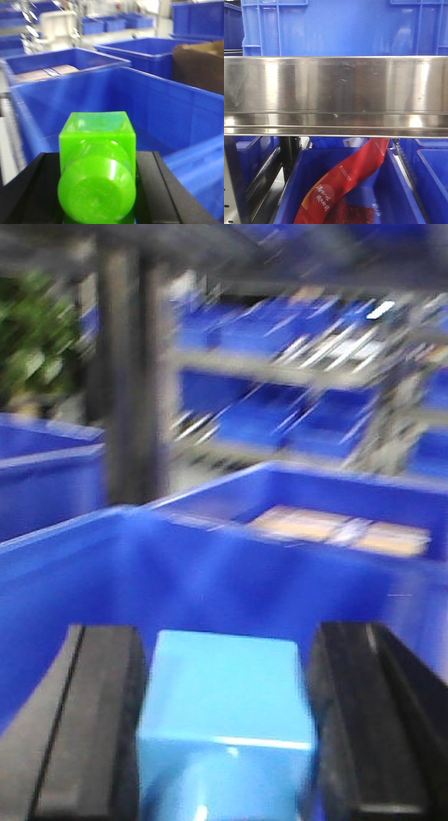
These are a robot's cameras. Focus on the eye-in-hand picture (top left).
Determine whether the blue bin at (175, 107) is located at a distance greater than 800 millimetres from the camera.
No.

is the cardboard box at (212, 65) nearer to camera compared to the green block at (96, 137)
No.

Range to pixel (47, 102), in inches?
The depth is 23 inches.

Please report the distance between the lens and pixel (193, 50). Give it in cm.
It's 69 centimetres away.

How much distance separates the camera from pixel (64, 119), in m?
Roughly 0.63 metres from the viewpoint.

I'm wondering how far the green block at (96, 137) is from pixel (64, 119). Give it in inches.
Estimated: 22 inches.

